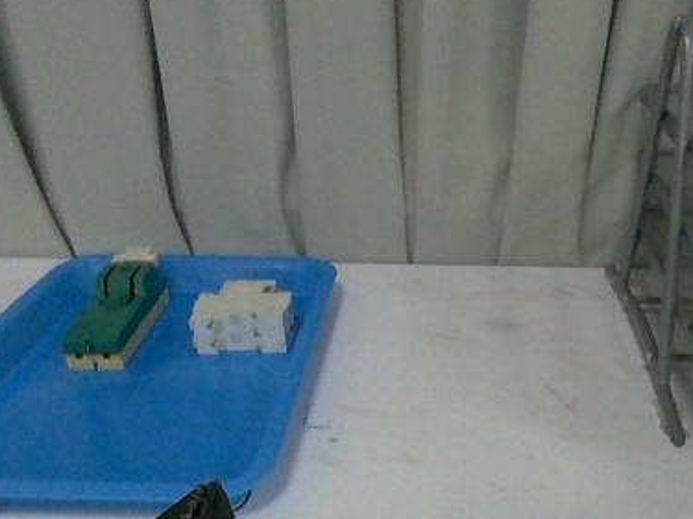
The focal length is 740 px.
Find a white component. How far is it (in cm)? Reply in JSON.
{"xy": [248, 316], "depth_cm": 60.1}
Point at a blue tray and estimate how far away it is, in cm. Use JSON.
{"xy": [4, 427], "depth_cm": 52.6}
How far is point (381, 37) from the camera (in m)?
0.620
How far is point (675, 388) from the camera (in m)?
0.585
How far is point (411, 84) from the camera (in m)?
0.651
